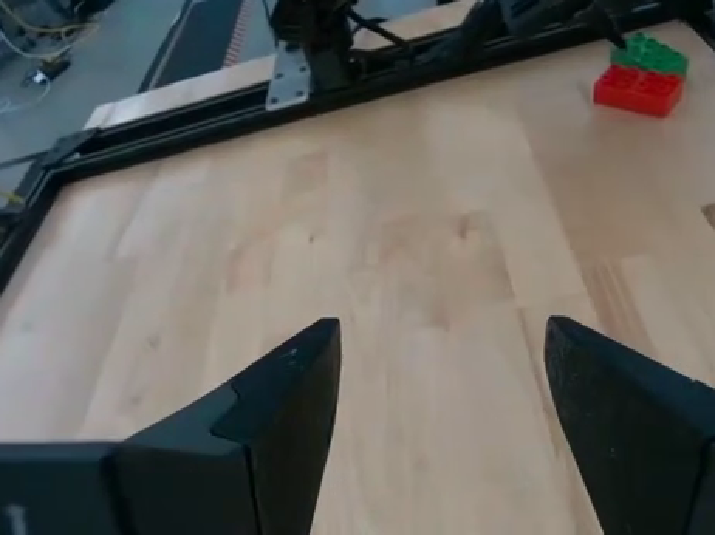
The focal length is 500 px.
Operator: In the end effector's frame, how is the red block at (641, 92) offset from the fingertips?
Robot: 19.3 centimeters to the right, 4.6 centimeters up, 35.0 centimeters forward
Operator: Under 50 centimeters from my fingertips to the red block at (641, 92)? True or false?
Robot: true
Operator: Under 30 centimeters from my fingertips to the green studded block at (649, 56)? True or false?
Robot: false
